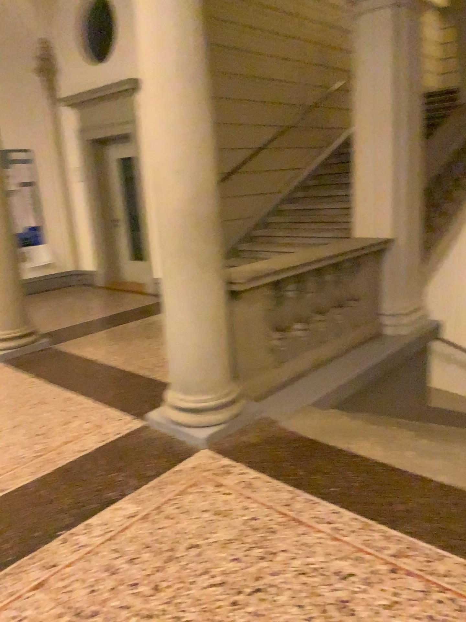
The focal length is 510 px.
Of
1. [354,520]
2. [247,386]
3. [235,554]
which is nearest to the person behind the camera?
[235,554]

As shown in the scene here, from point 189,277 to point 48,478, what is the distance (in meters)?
1.31

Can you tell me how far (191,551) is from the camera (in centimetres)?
211

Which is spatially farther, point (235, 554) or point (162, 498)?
point (162, 498)

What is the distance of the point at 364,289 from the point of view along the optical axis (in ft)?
15.5

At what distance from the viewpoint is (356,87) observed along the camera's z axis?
4.48 meters

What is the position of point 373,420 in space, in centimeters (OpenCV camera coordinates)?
(87, 71, 315)

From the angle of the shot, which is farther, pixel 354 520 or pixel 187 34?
pixel 187 34

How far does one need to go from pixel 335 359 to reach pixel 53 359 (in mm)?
2486

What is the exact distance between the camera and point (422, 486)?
246 centimetres

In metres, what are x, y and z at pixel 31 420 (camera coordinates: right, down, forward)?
(-1.34, 0.78, 3.44)

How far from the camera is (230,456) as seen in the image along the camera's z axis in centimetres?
282

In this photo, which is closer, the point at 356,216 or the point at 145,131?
the point at 145,131

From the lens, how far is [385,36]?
427 centimetres

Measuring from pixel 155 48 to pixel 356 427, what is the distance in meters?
2.35

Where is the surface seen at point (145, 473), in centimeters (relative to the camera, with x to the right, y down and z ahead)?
(-45, 89, 270)

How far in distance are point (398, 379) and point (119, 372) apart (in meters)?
2.62

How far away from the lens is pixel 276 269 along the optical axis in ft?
12.0

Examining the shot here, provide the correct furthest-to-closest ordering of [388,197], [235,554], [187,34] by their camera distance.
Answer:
[388,197], [187,34], [235,554]

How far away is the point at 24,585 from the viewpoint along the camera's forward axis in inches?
78.5

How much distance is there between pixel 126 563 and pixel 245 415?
4.42 ft

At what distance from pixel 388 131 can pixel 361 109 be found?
1.00 ft

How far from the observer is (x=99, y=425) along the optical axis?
3.29m
